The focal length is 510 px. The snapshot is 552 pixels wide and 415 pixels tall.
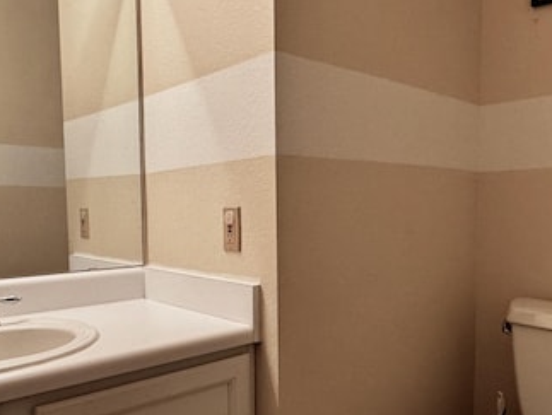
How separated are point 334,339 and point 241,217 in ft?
1.27

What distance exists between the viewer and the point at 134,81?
1.59 metres

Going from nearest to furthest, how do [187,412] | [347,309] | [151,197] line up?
[187,412]
[347,309]
[151,197]

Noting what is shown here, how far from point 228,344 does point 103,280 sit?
55cm

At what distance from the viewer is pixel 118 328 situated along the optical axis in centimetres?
120

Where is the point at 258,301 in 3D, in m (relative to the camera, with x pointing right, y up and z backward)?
(-0.04, -0.22, -1.18)

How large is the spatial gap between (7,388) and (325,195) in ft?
2.55

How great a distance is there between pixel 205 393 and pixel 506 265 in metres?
1.10

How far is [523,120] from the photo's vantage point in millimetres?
1624

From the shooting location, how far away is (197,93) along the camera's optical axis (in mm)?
1372

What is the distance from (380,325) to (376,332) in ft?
0.07

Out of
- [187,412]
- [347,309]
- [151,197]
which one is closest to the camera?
[187,412]

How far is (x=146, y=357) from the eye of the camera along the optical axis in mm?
1003

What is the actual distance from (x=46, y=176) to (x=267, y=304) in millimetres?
799

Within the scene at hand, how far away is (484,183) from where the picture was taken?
172 centimetres

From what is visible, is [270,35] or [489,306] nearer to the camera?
[270,35]

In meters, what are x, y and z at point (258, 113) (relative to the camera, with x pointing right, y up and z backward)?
(-0.04, 0.21, -1.17)

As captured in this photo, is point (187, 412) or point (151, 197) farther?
point (151, 197)

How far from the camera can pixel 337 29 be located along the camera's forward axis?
1.28m

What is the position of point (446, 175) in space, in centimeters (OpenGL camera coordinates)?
(54, 10, -161)

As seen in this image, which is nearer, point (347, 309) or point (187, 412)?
point (187, 412)

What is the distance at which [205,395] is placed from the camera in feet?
3.63

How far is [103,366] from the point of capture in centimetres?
94
